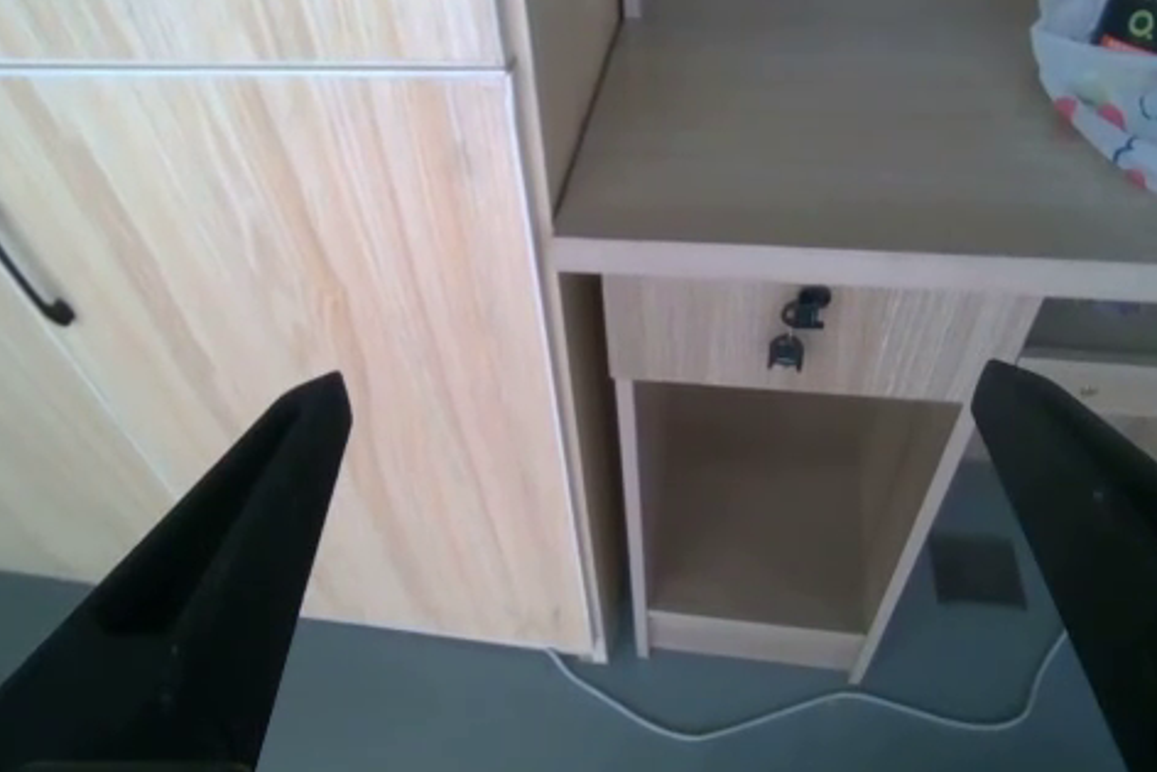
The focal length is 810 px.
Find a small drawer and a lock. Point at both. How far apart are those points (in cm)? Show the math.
Small drawer: at (903, 344), depth ≈ 54.0 cm
Lock: at (788, 351), depth ≈ 53.5 cm
Difference in the image plane ≈ 7.8 cm
Depth difference = 54.0 - 53.5 = 0.5 cm
Straight-line distance = √(difference in the image plane² + depth difference²) = √(7.8² + 0.5²) = 7.8 cm
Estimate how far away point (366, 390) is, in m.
0.632
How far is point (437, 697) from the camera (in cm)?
97.5
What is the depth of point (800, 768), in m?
0.923
